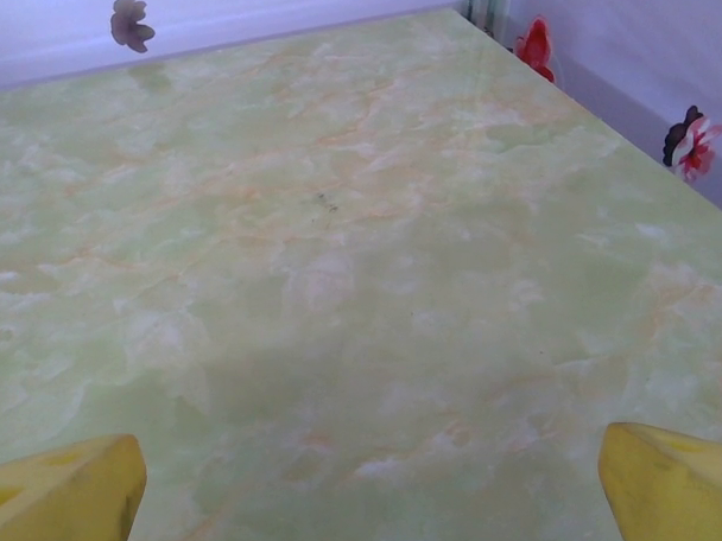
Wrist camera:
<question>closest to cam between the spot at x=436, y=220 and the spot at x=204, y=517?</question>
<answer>The spot at x=204, y=517.</answer>
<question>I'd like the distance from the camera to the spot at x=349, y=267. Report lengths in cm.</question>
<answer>21.7 centimetres.</answer>
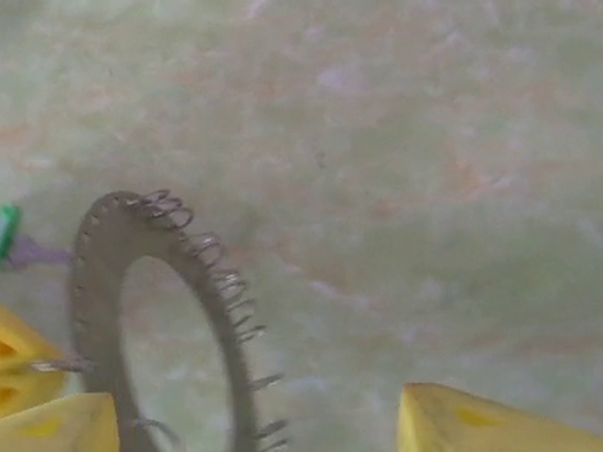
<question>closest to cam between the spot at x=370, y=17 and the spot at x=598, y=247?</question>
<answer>The spot at x=598, y=247.</answer>
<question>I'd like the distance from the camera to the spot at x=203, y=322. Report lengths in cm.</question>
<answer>37.9 centimetres.</answer>
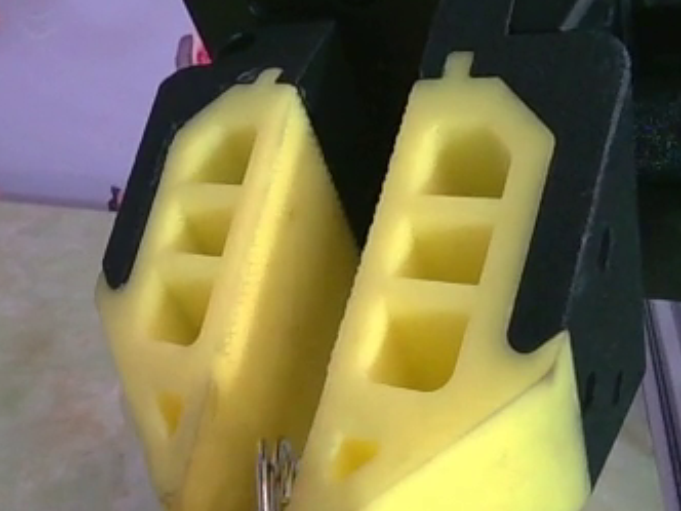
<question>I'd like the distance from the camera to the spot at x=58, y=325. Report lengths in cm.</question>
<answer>54.4 centimetres.</answer>
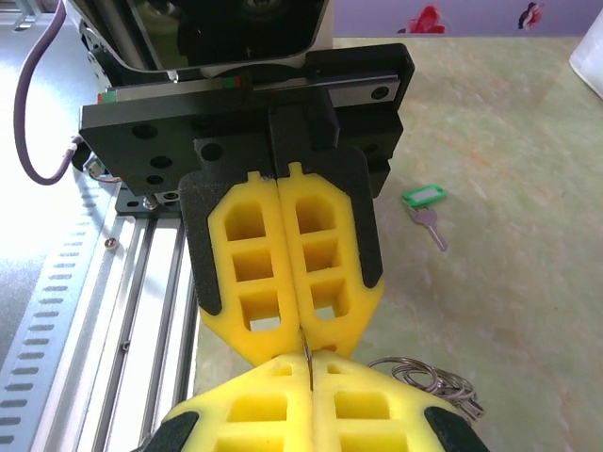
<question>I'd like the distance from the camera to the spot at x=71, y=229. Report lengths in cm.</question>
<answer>33.7 centimetres.</answer>
